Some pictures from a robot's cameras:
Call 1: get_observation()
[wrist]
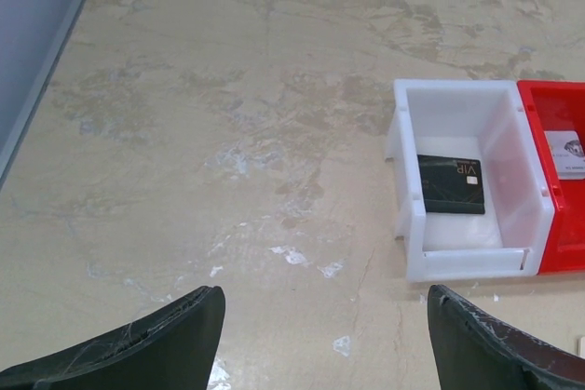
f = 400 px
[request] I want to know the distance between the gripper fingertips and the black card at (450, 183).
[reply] 11.8in
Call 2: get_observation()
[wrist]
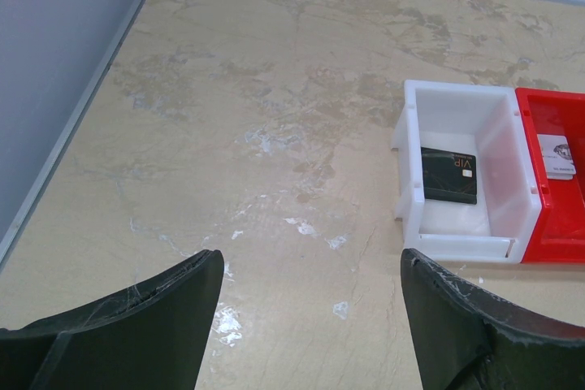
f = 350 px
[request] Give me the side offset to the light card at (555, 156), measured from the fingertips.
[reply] right: 11.2in
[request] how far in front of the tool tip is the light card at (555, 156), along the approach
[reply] 9.4in
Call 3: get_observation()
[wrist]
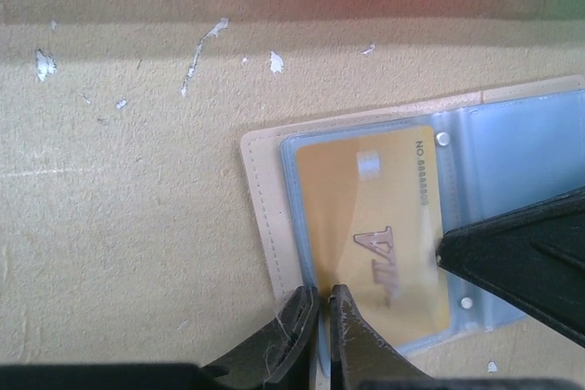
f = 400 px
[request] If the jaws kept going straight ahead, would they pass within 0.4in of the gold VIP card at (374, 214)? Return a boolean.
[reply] false
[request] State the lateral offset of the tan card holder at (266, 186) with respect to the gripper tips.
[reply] left: 0.8in
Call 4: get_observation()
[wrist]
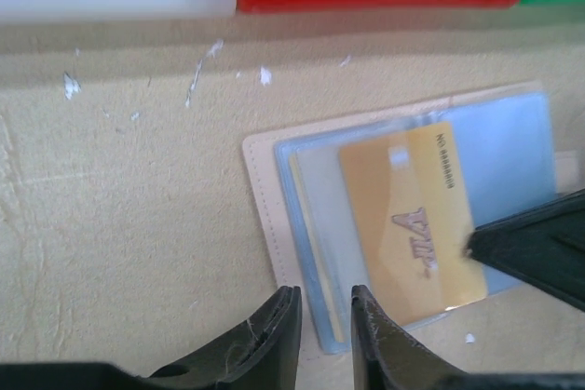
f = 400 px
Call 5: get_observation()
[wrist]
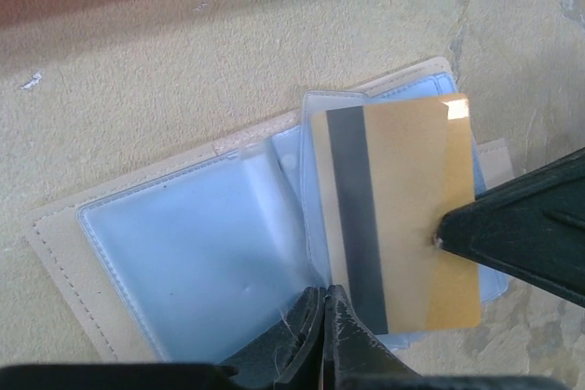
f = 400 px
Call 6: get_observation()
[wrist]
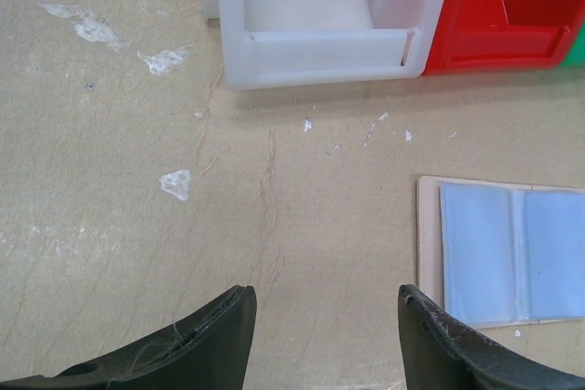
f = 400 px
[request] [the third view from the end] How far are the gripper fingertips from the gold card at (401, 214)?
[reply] 2.1in
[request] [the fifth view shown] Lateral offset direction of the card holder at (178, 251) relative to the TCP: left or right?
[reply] left
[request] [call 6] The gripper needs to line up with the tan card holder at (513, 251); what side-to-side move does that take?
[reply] right: 5.0in
